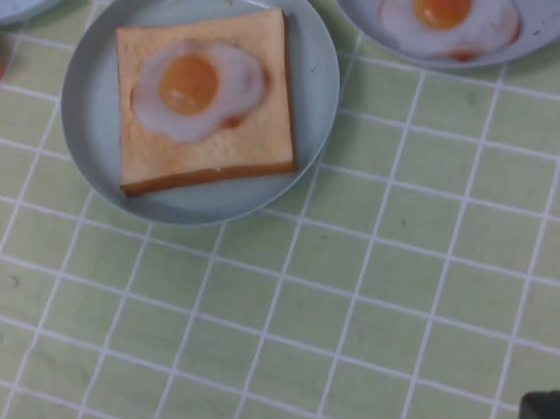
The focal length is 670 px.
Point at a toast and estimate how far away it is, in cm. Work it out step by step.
Pixel: (248, 147)
Edges: (121, 112), (290, 91)
Size in pixels = √((290 − 121)² + (112 − 91)²) = 170 px
Real size ≈ 11.2 cm
Distance = focal length × real size ÷ size in pixels = 670 × 11.2 ÷ 170 = 44.1 cm
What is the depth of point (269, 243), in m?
0.433
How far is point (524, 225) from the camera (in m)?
0.413
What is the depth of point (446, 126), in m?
0.433
